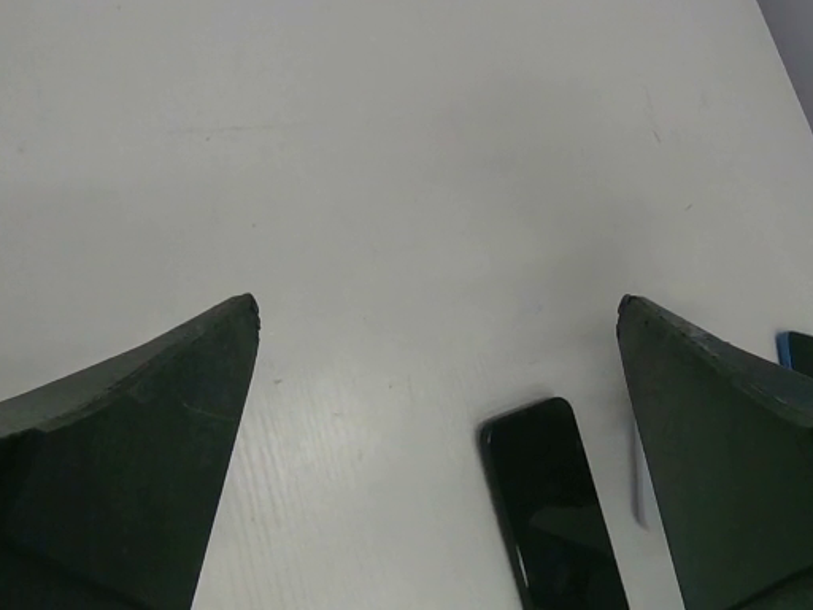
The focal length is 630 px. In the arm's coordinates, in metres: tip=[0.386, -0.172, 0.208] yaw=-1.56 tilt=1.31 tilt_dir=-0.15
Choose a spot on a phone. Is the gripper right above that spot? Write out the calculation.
Phone: pixel (553, 507)
Going straight down, the gripper lands at: (233, 398)
Gap right in the image ≈ 0.191 m
Gap up in the image ≈ -0.050 m
Image right, in the arm's axes = (cos(yaw), sin(yaw)) = (cos(-1.56), sin(-1.56)) = (0.011, -1.000)
Image up, in the arm's axes = (-sin(yaw), cos(yaw)) = (1.000, 0.011)
Move = gap right * image right + gap up * image up = 0.191 * (0.011, -1.000) + (-0.050) * (1.000, 0.011) = (-0.048, -0.192) m
Target = tip + move = (0.386, -0.172) + (-0.048, -0.192) = (0.338, -0.364) m
Distance to move = sqrt((-0.048)^2 + (-0.192)^2) = 0.198 m
Lined up (within 0.02 m)? 0.198 >= 0.02, so no
